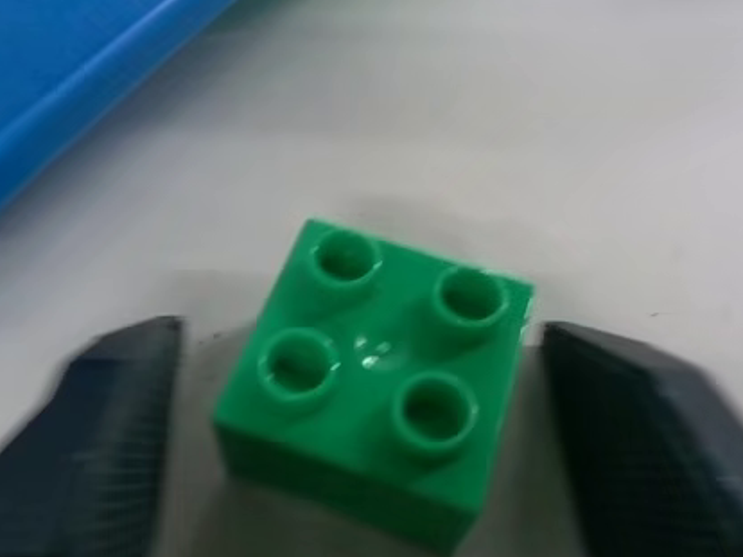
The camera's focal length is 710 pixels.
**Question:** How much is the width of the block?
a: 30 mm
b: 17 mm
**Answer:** a

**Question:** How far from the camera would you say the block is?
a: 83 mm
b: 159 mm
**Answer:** a

